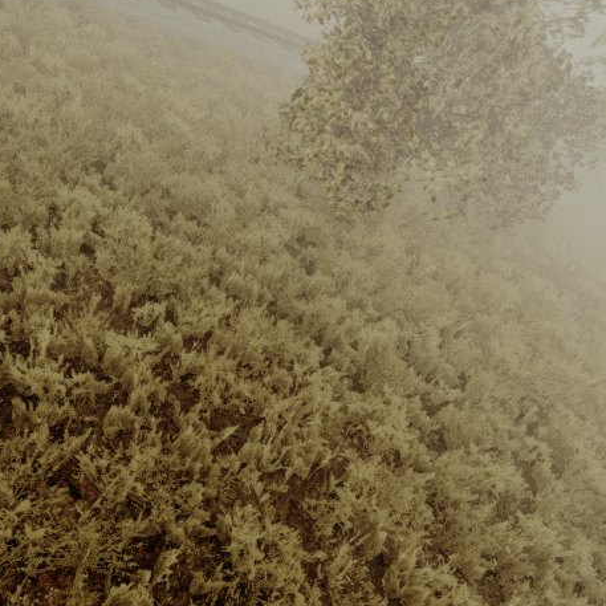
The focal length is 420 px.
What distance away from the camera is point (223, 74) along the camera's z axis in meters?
9.75

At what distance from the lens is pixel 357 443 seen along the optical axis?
179 inches

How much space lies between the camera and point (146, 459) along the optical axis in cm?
301

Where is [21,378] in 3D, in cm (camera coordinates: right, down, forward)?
(-223, 59, 329)

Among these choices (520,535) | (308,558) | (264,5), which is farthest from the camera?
(264,5)

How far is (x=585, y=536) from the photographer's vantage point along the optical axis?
15.1ft

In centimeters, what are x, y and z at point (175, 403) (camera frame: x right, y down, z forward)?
(-121, 94, 399)

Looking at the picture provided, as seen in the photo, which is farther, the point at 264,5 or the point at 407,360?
the point at 264,5

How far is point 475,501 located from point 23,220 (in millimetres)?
5849

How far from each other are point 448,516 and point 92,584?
305 cm

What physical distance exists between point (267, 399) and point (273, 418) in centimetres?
42

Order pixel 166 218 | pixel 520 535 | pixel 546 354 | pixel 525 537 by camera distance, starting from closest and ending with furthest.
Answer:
1. pixel 525 537
2. pixel 520 535
3. pixel 166 218
4. pixel 546 354

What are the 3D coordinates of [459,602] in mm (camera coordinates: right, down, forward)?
(1215, 2338, 3454)

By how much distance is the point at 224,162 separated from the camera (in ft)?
23.9

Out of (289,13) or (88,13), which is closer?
(88,13)

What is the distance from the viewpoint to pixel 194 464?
11.6ft

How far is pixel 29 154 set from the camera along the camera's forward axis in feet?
16.3

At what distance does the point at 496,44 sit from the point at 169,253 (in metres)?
5.63

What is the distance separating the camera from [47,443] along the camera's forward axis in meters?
3.09

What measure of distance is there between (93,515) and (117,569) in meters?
0.50

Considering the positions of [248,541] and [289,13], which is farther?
[289,13]

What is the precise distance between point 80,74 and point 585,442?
9.92 meters

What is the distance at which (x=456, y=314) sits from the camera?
23.2 feet
